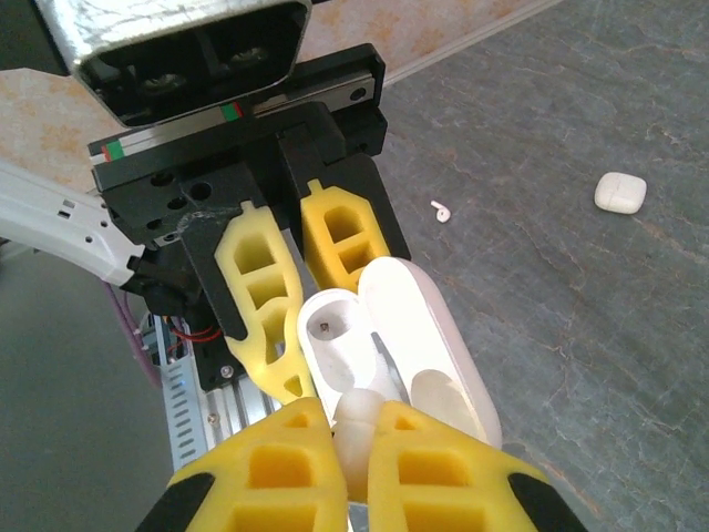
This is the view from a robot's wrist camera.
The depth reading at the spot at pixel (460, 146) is 0.55 m.
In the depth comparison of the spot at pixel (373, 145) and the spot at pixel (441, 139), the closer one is the spot at pixel (373, 145).
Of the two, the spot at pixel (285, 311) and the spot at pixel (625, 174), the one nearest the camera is the spot at pixel (285, 311).
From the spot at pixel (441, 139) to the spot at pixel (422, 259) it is 0.18 m.
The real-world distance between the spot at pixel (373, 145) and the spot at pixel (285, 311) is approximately 0.08 m.
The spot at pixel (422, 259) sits 0.49 m from the camera.
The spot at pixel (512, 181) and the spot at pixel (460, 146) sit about 0.09 m from each other.
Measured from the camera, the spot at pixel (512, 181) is 0.51 m away.
